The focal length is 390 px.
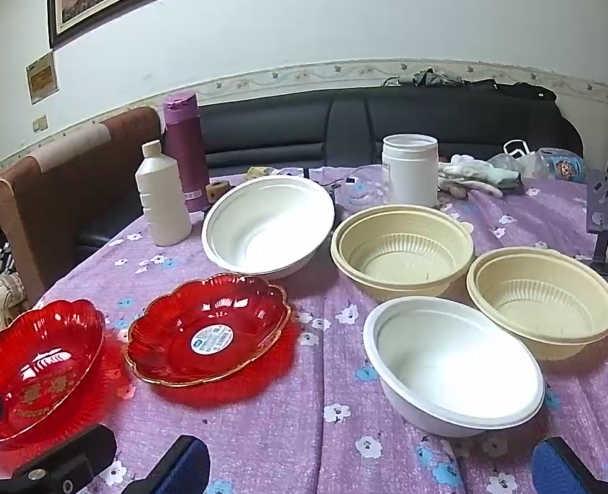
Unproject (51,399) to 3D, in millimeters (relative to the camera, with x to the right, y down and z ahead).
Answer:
(-266, 134, 311)

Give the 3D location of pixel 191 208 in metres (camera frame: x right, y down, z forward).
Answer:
(-0.207, -0.077, 0.694)

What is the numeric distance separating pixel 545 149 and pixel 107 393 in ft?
4.56

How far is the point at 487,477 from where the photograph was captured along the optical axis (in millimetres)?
196

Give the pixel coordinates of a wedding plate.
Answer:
(33,375)

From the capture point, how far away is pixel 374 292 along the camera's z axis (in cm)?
35.0

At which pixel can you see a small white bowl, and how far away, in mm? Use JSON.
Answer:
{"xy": [451, 369], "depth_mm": 270}

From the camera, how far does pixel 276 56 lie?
171.5 centimetres

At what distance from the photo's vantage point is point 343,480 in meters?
0.22

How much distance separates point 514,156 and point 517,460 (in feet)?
4.70

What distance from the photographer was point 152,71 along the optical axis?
1867 millimetres

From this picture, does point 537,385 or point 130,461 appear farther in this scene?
point 130,461

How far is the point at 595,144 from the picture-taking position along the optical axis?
1.45 meters

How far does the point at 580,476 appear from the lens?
0.210 ft

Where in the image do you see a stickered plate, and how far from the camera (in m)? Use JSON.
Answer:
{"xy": [210, 328], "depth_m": 0.380}

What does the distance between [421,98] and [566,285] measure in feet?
4.41

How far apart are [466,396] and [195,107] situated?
0.63m

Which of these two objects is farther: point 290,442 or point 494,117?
point 494,117

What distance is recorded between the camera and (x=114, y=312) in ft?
1.43

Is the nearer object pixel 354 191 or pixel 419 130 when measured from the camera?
pixel 354 191

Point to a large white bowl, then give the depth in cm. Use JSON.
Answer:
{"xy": [269, 234], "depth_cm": 48.8}
